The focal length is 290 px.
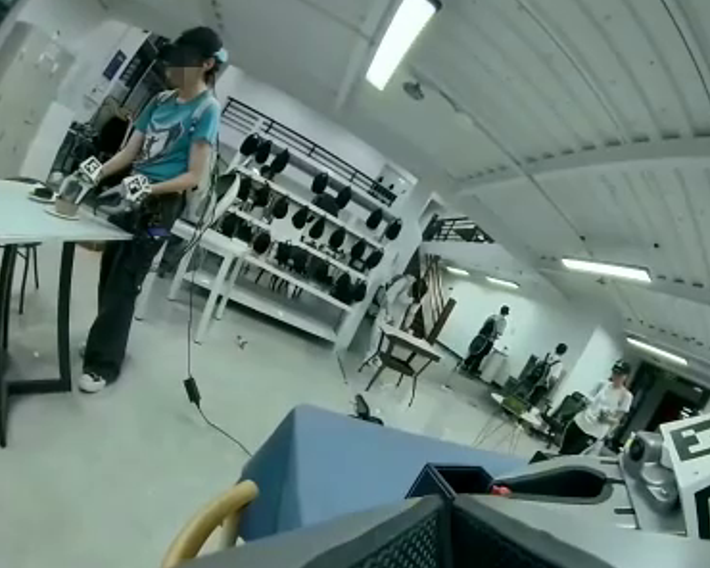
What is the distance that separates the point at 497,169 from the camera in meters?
3.133

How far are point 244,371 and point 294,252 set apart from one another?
1524mm

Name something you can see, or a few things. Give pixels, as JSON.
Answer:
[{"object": "pen holder", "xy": [453, 484]}]

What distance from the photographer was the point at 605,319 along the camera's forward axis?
11.640ft

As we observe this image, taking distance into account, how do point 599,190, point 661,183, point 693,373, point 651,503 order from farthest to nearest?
point 693,373 > point 599,190 > point 661,183 > point 651,503

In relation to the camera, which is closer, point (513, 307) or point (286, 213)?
point (286, 213)

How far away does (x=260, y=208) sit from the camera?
3332 millimetres

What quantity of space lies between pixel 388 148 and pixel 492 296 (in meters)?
2.915

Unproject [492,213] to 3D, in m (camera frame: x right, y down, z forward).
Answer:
(1.977, -1.132, 4.077)

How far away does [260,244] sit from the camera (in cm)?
325.3

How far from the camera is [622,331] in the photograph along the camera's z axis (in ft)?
11.279

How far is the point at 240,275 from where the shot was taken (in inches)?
162.40

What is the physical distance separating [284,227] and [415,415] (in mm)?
2484

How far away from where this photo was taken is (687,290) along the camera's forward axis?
1931 millimetres

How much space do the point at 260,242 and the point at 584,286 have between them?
185.26 inches

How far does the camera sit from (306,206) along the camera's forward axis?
3286 millimetres

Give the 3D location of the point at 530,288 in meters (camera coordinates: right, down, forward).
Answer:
(2.933, -0.032, 4.360)

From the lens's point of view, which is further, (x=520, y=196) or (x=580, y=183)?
(x=520, y=196)
